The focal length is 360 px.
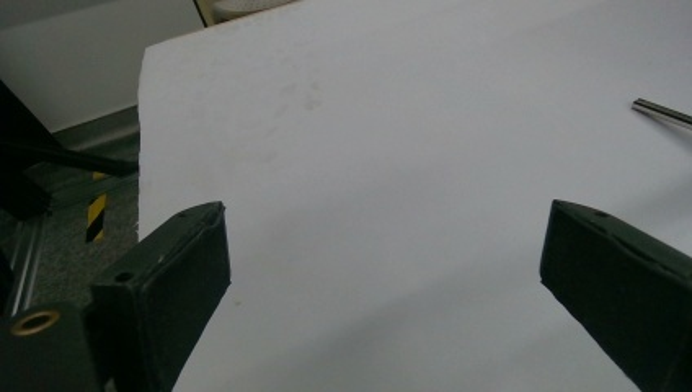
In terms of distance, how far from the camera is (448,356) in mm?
135

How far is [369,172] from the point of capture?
201 mm

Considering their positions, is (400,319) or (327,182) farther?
(327,182)

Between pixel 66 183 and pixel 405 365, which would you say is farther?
pixel 66 183

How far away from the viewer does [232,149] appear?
231 millimetres

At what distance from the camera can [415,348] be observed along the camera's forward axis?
0.138 meters

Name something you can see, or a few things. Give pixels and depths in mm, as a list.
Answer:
- steel pin (665, 111): 191 mm

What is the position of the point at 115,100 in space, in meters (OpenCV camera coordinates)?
(-0.851, -0.353, 1.294)

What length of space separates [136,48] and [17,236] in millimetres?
713

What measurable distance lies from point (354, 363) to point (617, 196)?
145 millimetres

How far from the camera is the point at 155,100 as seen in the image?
0.930 feet

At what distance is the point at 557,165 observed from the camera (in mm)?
185

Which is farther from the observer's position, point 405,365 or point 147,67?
point 147,67

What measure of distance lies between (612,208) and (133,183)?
52.33 inches

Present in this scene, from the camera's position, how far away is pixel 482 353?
133 millimetres

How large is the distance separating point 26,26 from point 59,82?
17.6 centimetres

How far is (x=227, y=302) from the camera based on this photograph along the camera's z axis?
16.2 centimetres

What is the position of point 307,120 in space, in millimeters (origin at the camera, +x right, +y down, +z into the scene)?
(-26, -52, 240)
